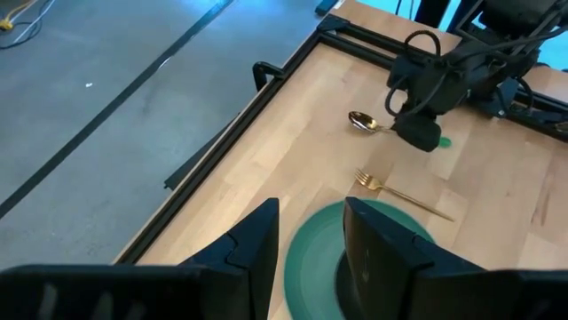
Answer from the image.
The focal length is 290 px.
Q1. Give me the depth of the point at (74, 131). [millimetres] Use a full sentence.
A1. From the lens, the point at (74, 131) is about 1708 millimetres away.

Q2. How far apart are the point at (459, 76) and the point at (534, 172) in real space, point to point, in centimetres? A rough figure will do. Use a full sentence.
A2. In the real scene, the point at (459, 76) and the point at (534, 172) are separated by 32 centimetres, point to point.

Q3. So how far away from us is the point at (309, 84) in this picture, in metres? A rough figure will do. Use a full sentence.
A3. Along the camera's viewing axis, the point at (309, 84) is 0.65 metres out.

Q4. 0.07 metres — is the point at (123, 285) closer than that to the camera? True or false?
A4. True

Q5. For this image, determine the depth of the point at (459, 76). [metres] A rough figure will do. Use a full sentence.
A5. In this image, the depth of the point at (459, 76) is roughly 0.35 metres.

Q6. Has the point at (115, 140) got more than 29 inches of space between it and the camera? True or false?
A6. True

